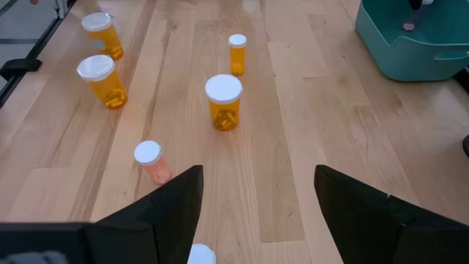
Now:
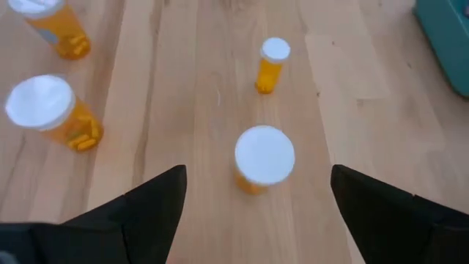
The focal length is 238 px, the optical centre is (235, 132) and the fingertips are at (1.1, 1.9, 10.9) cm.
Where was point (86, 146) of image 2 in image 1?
[116, 105]
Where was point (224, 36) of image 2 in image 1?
[211, 45]
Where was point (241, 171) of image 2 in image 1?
[208, 96]
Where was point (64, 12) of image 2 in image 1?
[110, 30]
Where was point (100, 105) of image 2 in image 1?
[126, 84]
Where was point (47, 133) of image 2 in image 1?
[96, 85]
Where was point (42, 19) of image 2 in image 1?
[97, 32]
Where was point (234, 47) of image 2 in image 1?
[218, 51]
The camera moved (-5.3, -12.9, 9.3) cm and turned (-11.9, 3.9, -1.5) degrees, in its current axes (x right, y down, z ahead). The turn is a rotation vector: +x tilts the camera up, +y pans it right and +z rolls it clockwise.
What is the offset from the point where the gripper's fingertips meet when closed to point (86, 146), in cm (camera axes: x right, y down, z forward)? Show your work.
Same point in image 1: (116, 105)
Lens distortion: small
Without the rotation = (116, 105) rotated by (11.9, -3.9, 1.5) degrees = (90, 47)
Shift in y = 47 - 146 = -99 px
Pixels from centre = 47 - 132 = -85 px
Depth = (focal length * move down - pixels from centre * move ahead) / shift = (238 * (-12.9) - (-85) * 9.3) / (-99) = (-3070.2 - (-790.5)) / (-99) = -2279.7 / (-99) = 23.0 cm
Right of the camera = (x - centre x) * depth / focal length = (86 - 235) * 23.0 / 238 = -14.4 cm
Down from the camera = (y - centre y) * depth / focal length = (146 - 132) * 23.0 / 238 = 1.4 cm
From the fingertips = (right, down, depth) - fingertips = (-14.4, 1.4, 23.0) - (1.1, 1.9, 10.9) = (-15.5, -0.5, 12.1) cm
Between the fingers? no
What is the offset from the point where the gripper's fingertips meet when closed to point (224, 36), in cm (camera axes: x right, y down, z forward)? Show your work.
Same point in image 1: (211, 45)
Lens distortion: small
Without the rotation = (211, 45) rotated by (11.9, -3.9, 1.5) degrees = (194, -19)
Shift in y = -19 - 36 = -55 px
Pixels from centre = -19 - 132 = -151 px
Depth = (focal length * move down - pixels from centre * move ahead) / shift = (238 * (-12.9) - (-151) * 9.3) / (-55) = (-3070.2 - (-1404.3)) / (-55) = -1665.9 / (-55) = 30.3 cm
Right of the camera = (x - centre x) * depth / focal length = (224 - 235) * 30.3 / 238 = -1.4 cm
Down from the camera = (y - centre y) * depth / focal length = (36 - 132) * 30.3 / 238 = -12.2 cm
From the fingertips = (right, down, depth) - fingertips = (-1.4, -12.2, 30.3) - (1.1, 1.9, 10.9) = (-2.5, -14.1, 19.4) cm
Between the fingers? no
